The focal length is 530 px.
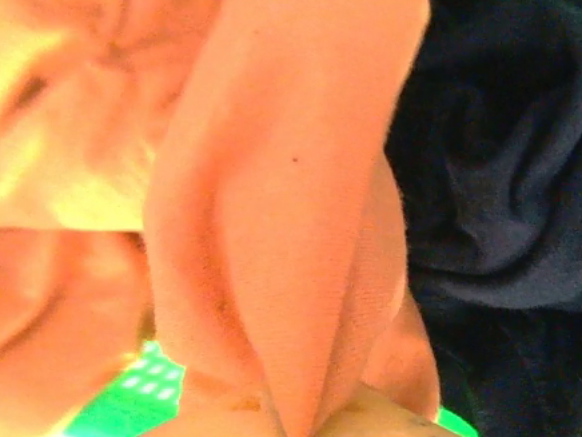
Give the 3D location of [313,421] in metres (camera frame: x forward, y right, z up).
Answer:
(0.072, 0.003, -0.028)

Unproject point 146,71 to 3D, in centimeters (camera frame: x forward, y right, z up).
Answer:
(17.6, -4.9, 5.0)

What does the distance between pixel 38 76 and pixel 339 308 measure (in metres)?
0.148

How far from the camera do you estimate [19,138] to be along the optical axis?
0.590ft

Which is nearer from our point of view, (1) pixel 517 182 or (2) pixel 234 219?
(2) pixel 234 219

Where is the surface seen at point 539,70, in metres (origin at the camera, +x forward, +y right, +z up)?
(0.143, 0.069, 0.041)

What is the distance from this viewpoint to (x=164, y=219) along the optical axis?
0.303 ft

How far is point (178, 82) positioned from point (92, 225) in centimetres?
6.0

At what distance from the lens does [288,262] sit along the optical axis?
0.080m

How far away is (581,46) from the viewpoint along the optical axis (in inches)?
5.30

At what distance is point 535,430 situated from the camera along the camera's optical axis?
5.89 inches

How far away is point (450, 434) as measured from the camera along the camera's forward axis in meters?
0.070

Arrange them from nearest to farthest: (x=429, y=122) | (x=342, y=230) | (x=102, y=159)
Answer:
(x=342, y=230)
(x=429, y=122)
(x=102, y=159)

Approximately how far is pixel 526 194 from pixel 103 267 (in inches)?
5.89

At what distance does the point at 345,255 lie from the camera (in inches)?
3.19

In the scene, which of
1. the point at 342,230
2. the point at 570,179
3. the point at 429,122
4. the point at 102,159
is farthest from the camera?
the point at 102,159

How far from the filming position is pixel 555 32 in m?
0.139

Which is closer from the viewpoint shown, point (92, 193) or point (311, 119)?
point (311, 119)

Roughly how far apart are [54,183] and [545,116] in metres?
0.157

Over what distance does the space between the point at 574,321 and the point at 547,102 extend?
0.063 m

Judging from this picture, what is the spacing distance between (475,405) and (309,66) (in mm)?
124

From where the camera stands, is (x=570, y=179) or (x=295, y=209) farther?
(x=570, y=179)

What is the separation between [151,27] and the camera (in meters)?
0.177
